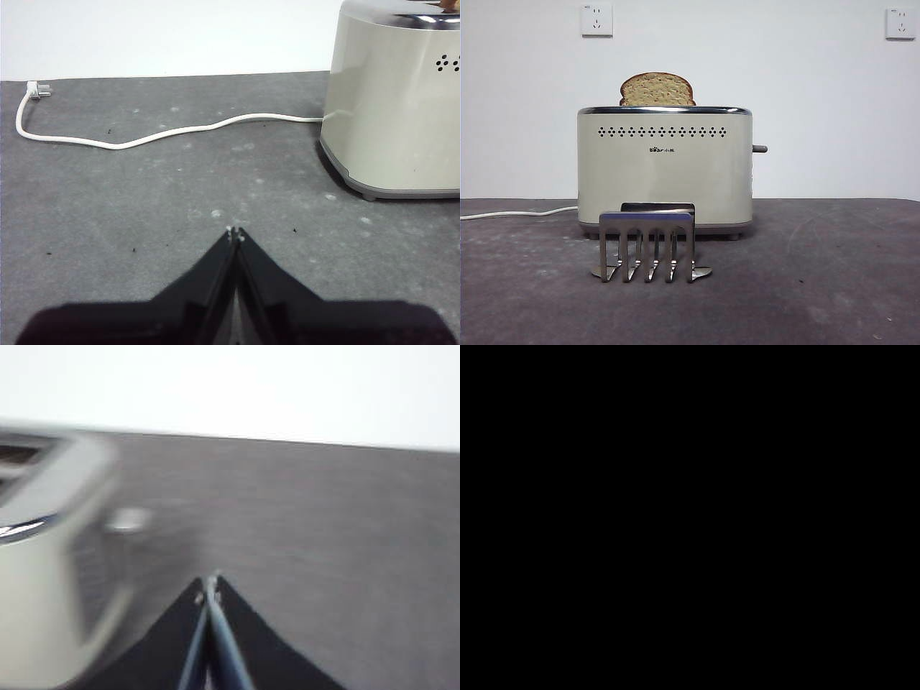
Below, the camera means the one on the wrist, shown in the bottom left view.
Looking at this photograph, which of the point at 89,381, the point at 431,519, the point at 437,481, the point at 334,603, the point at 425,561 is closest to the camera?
the point at 334,603

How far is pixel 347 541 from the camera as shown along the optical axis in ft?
2.026

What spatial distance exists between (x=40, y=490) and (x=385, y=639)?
328mm

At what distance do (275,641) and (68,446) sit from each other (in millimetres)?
380

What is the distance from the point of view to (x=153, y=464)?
2.546ft

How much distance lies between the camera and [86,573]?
42.3 cm

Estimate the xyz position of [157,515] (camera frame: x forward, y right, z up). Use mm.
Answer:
(671, -91, 2)

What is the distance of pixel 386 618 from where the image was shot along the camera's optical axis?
0.522 metres

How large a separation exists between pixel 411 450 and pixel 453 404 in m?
0.085

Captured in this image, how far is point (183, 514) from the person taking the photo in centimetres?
67.2

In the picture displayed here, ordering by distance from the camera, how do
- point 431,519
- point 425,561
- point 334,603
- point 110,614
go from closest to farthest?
point 110,614 → point 334,603 → point 425,561 → point 431,519

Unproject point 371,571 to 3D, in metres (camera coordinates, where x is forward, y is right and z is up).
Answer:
(0.576, 0.149, -0.057)

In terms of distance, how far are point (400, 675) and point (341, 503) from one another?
259 mm

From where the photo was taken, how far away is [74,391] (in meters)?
0.855

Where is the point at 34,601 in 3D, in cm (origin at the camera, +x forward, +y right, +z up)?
(38.9, -14.3, -6.1)

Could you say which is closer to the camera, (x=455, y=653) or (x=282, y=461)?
(x=455, y=653)

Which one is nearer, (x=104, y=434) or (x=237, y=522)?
(x=237, y=522)

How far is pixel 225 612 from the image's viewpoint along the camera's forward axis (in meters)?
0.110

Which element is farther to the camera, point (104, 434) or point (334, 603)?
point (104, 434)

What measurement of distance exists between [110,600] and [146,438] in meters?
0.426

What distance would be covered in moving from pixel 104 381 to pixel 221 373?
0.193 metres

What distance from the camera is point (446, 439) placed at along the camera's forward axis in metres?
0.774

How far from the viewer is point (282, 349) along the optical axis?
747 millimetres
